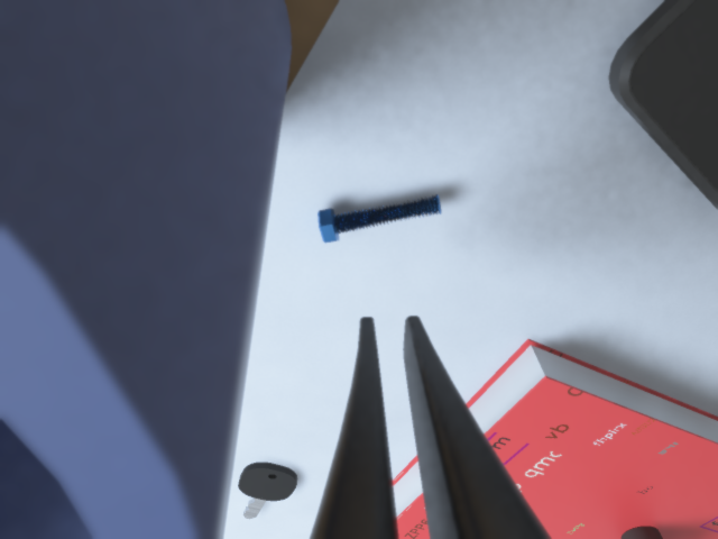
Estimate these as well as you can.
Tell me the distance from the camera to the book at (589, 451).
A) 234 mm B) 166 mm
B) 166 mm
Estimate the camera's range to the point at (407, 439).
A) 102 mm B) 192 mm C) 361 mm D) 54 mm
B) 192 mm
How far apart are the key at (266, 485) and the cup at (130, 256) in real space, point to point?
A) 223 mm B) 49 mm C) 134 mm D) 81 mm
A) 223 mm
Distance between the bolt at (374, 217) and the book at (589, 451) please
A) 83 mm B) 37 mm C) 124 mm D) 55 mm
C) 124 mm
